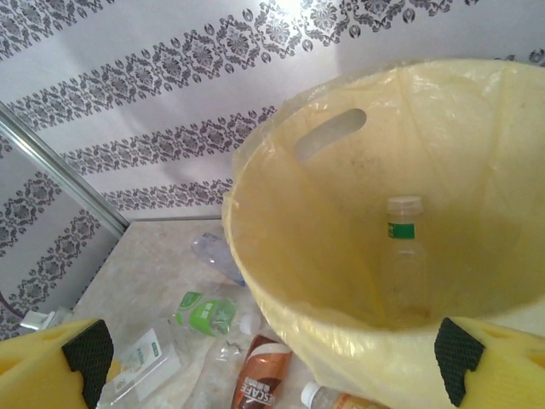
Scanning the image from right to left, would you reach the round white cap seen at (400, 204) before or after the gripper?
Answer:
Before.
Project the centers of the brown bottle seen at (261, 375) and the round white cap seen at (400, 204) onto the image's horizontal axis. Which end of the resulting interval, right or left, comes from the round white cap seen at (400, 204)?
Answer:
Right.
